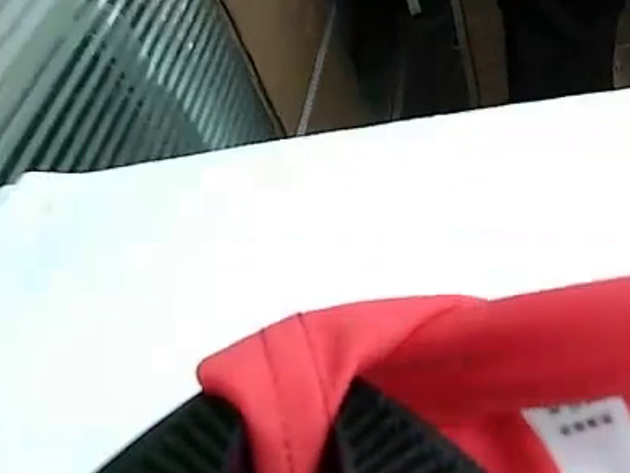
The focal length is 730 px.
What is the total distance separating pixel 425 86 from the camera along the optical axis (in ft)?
6.368

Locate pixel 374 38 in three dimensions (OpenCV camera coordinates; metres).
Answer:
(0.176, -0.580, 2.170)

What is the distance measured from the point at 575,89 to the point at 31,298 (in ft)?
2.898

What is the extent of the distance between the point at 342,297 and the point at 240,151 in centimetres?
19.4

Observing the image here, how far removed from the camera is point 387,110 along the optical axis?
6.309 ft

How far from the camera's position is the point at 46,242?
60.6 centimetres

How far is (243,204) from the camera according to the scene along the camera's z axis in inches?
21.88

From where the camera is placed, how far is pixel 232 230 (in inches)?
21.26

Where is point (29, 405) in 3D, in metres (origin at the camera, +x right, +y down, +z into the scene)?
(-0.189, 0.113, 0.488)

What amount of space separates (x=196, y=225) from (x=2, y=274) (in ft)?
0.555

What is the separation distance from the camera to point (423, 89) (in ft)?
6.342

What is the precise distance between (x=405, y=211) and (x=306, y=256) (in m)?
0.074

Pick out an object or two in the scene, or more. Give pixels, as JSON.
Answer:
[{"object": "white label", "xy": [591, 447]}]

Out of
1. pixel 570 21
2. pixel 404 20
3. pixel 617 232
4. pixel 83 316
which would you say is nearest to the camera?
pixel 617 232

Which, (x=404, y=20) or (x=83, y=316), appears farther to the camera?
(x=404, y=20)

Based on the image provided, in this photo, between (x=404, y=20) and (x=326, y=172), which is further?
(x=404, y=20)

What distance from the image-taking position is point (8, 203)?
663mm

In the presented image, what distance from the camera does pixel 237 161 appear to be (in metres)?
0.597
